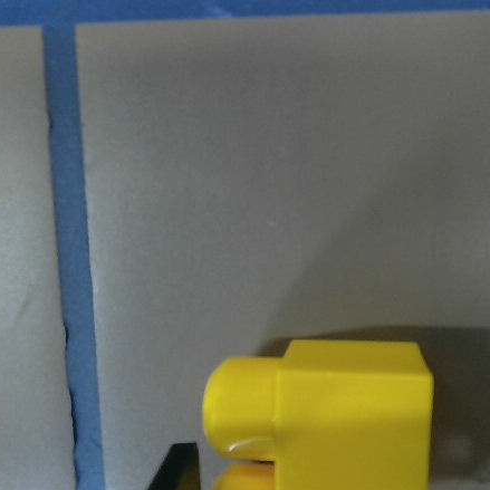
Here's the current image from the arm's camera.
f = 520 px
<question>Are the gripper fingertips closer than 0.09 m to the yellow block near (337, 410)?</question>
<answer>Yep</answer>
